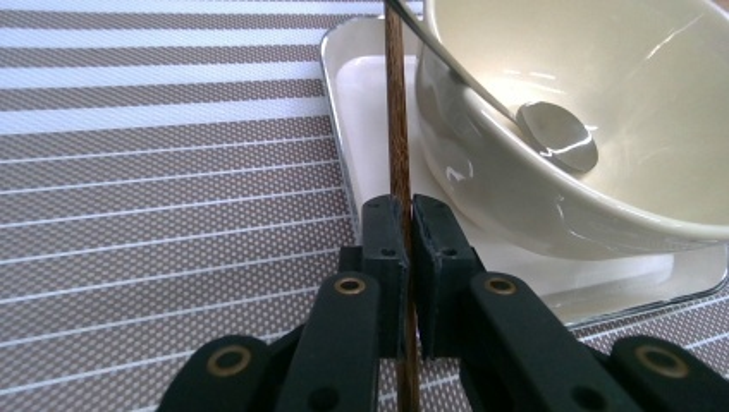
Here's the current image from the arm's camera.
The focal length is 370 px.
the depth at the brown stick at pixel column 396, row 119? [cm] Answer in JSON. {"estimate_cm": 12.5}
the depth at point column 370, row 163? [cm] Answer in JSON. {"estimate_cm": 15.7}
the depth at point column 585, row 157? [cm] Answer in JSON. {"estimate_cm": 16.0}
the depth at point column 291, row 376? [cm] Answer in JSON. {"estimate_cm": 5.1}
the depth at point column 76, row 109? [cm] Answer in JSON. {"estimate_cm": 14.5}
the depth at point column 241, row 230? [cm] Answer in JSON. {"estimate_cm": 13.4}
